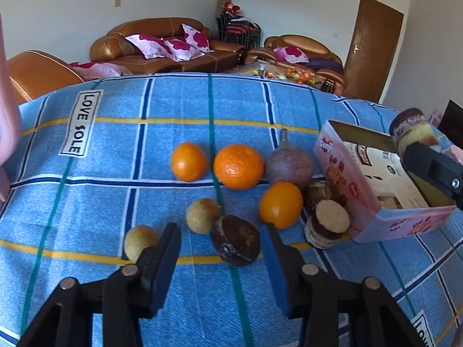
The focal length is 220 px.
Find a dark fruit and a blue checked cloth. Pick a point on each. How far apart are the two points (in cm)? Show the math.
Dark fruit: pixel (235, 239), depth ≈ 13.3 cm
Blue checked cloth: pixel (219, 334), depth ≈ 10.7 cm
Difference across the image ≈ 5.8 cm
Depth difference = 13.3 - 10.7 = 2.6 cm
Straight-line distance = √(difference across the image² + depth difference²) = √(5.8² + 2.6²) = 6.4 cm
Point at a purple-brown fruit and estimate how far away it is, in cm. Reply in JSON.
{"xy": [290, 163], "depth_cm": 18.3}
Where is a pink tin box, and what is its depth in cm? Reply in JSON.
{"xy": [373, 223], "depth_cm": 14.7}
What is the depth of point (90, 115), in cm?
21.6
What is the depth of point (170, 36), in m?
2.235
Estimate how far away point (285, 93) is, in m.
0.281
